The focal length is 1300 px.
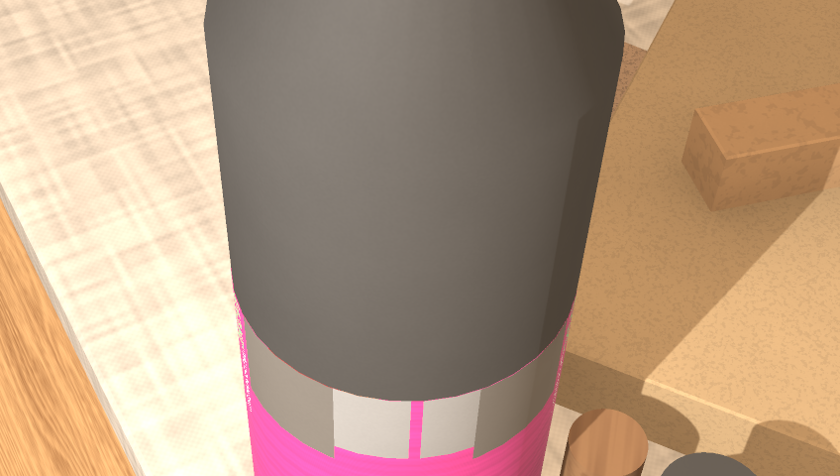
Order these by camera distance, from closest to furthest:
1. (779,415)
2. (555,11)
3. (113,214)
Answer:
(555,11)
(779,415)
(113,214)

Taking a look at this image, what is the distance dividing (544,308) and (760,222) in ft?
0.591

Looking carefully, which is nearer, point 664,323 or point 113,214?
point 664,323

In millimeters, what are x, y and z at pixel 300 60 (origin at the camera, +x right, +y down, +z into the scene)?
(-22, -33, 244)

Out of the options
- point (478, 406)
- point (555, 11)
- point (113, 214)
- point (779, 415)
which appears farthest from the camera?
point (113, 214)

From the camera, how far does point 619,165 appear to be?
469mm

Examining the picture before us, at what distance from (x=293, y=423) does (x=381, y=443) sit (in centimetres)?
2.5

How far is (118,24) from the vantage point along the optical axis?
24.72 inches

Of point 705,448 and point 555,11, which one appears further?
point 705,448

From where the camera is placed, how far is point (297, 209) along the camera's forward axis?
0.263 meters

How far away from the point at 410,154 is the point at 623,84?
31.7 cm

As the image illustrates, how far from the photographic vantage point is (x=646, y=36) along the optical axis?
636 millimetres

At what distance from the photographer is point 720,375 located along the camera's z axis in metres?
0.409

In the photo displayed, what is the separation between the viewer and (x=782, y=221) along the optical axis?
0.453 m

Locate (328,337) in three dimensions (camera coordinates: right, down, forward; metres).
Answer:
(-0.020, 0.022, 0.290)

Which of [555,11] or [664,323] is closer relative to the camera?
[555,11]

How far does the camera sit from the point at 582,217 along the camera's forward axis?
0.289 metres

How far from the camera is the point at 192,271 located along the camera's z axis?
527 mm

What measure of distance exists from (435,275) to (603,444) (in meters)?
0.133

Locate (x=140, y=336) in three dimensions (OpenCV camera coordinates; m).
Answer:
(-0.108, 0.038, 0.505)

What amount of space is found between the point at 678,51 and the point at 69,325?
263 mm

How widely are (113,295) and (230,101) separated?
0.277m

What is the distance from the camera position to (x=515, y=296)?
0.284 m
